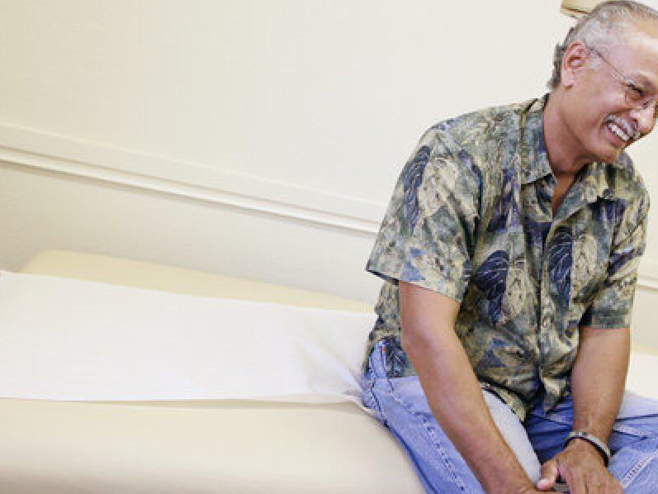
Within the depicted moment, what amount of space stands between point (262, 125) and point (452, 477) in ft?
3.78

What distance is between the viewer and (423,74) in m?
1.96

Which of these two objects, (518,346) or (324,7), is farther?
(324,7)

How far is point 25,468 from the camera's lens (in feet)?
3.66

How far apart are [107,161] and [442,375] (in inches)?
46.2

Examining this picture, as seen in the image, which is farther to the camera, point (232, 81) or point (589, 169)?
point (232, 81)

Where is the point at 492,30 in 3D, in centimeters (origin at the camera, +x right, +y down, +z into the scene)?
(48, -63, 196)

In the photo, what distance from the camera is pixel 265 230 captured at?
2022 millimetres

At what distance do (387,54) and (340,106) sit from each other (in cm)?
20

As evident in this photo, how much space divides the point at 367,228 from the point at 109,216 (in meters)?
0.74

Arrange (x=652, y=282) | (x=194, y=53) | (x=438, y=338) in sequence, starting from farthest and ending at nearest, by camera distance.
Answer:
(x=652, y=282)
(x=194, y=53)
(x=438, y=338)

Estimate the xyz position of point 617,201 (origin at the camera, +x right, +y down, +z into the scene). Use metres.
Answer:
(0.62, -0.10, 1.39)

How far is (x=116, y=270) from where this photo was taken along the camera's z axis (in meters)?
1.80

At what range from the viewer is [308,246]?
206 cm

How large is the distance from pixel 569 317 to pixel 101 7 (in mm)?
1390

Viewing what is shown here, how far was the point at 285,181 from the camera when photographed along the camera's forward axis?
2.00 metres

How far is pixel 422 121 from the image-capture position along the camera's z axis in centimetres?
200

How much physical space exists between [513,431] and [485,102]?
1.12 m

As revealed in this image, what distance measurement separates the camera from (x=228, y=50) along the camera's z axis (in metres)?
1.87

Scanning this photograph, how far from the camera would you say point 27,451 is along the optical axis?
1.13m

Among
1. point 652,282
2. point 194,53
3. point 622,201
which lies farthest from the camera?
point 652,282

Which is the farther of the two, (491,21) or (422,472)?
(491,21)

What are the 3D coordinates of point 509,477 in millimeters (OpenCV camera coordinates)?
(302, 384, 1084)
